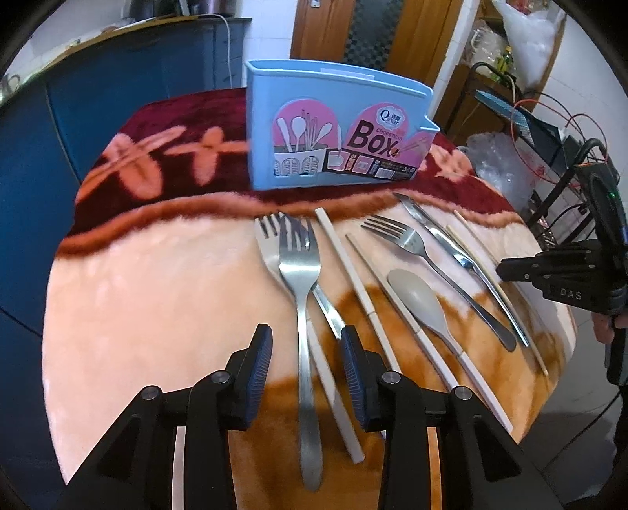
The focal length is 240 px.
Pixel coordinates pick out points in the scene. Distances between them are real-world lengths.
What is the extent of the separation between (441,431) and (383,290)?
4.23 inches

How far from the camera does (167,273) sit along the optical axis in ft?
0.470

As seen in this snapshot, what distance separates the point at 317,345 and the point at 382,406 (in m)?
0.068

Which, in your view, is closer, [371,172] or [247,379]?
[247,379]

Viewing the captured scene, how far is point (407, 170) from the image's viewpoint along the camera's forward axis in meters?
0.234

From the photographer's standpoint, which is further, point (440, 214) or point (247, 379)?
point (440, 214)

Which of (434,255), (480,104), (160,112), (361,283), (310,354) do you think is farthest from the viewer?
(480,104)

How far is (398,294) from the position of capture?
156 mm

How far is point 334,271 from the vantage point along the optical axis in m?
0.164

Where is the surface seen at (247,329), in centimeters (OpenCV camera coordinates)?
(-3.5, 3.5, 13.5)

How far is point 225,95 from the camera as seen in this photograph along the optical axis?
0.326m

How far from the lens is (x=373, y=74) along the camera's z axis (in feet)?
0.585

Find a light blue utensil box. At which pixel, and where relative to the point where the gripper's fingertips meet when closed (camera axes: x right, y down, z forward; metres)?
(333, 129), offset (0.019, -0.142, 0.034)

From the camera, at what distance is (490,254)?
202mm

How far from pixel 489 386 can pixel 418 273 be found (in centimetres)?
11.0

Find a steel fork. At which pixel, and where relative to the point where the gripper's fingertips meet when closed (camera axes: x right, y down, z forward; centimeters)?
[296,255], offset (-0.7, -4.3, 2.0)

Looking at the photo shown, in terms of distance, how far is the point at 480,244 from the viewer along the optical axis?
20.7cm

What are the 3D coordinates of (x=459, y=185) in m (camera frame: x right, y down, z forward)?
(0.195, -0.107, 0.257)

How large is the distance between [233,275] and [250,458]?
0.111 meters
